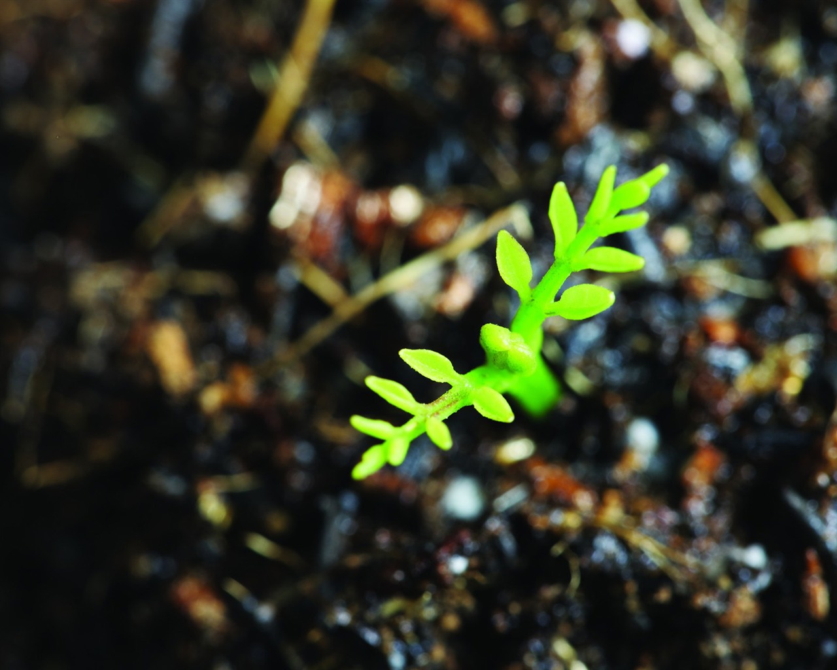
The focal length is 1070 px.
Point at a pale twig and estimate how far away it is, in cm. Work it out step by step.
Pixel: (403, 279)
Edge pixels: (269, 362), (523, 209)
Size in the image = √((523 − 269)² + (362 − 209)²) = 297 px
Actual size ≈ 2.0 cm
Distance = focal length × actual size ÷ size in the image = 1070 × 2.0 ÷ 297 = 7.2 cm
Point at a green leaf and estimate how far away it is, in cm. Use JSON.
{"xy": [562, 218], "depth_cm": 5.4}
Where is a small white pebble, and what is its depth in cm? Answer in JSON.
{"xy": [642, 440], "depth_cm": 6.4}
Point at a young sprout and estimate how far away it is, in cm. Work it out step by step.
Pixel: (526, 325)
Edge pixels: (362, 478), (666, 167)
Size in the image = √((666 − 362)² + (478 − 167)²) = 435 px
Actual size ≈ 2.2 cm
Distance = focal length × actual size ÷ size in the image = 1070 × 2.2 ÷ 435 = 5.4 cm
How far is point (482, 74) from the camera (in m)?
0.074
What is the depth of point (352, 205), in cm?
7.5
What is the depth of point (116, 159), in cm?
8.3
